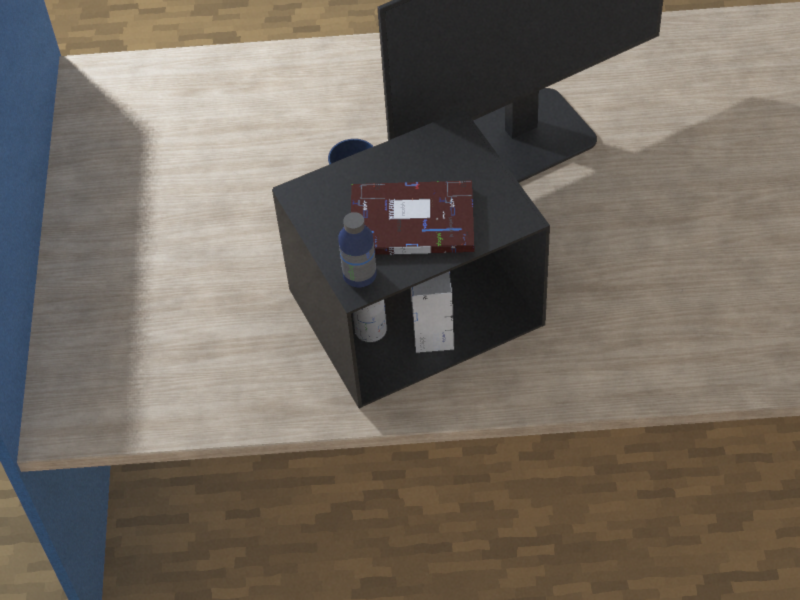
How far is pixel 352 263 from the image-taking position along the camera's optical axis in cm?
232.3

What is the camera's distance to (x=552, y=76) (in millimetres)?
2785

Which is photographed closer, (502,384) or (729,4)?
(502,384)

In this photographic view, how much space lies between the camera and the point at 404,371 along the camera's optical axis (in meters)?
2.59

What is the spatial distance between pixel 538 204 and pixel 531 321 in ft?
0.86

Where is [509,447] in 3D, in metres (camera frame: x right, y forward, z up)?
(0.227, 3.263, -0.306)

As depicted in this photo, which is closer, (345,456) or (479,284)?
(479,284)

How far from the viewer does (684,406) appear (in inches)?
99.50

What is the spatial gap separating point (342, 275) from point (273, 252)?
0.40m

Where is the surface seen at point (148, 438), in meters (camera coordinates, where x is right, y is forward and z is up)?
(-0.407, 2.540, -0.224)

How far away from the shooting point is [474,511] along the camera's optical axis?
3.18 m

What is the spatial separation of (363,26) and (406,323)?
5.159 ft

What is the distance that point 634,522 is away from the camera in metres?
3.15

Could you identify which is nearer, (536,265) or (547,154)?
(536,265)

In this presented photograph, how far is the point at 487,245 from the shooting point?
2405 mm

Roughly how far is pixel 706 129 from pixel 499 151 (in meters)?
0.38

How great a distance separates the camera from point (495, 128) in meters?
2.89
